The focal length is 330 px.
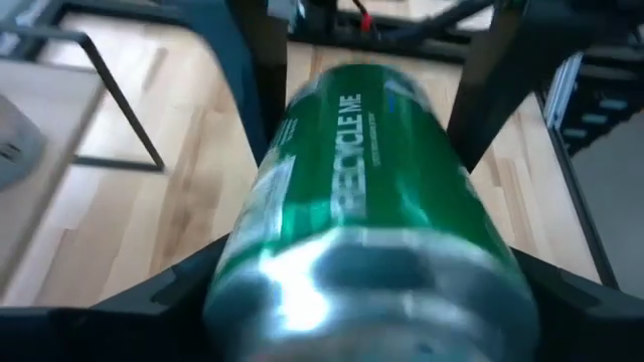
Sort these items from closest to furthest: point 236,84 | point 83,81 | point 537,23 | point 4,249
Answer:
point 537,23
point 236,84
point 4,249
point 83,81

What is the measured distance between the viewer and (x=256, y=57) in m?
0.11

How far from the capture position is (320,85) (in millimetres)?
113

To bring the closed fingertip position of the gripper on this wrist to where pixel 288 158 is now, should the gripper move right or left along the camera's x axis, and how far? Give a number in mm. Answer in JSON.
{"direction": "left", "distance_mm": 19}

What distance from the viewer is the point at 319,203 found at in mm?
63

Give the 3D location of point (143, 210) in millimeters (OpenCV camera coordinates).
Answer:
(-196, 29, 350)

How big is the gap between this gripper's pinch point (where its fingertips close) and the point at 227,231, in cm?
26.9

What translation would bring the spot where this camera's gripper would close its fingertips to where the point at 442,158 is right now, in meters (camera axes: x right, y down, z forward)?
(0.019, -0.025, -0.029)

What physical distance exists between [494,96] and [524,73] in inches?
0.40

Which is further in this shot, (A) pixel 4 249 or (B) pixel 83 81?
(B) pixel 83 81

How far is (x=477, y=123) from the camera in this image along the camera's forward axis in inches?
4.41

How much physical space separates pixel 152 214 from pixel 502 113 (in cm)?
34.8

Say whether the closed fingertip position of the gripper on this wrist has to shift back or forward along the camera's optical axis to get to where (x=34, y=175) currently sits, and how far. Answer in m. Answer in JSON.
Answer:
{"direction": "forward", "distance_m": 0.094}

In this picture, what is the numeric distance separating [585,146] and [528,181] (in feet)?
0.42

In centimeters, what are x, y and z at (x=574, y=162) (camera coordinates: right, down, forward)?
(35.1, -3.1, 45.4)

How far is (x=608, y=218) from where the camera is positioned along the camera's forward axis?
41.6 centimetres

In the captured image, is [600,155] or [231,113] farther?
[600,155]

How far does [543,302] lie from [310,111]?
0.07m

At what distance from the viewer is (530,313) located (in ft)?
0.19

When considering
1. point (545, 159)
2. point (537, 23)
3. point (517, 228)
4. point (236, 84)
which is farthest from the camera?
point (545, 159)

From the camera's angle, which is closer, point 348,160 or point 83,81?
point 348,160

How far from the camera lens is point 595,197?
429 mm

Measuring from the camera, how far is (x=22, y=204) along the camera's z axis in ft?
0.64

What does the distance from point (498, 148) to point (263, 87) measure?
0.42m

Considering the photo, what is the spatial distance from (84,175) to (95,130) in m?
0.06

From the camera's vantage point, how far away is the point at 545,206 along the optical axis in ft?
1.36

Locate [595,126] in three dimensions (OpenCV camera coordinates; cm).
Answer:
(41.8, -9.0, 49.8)
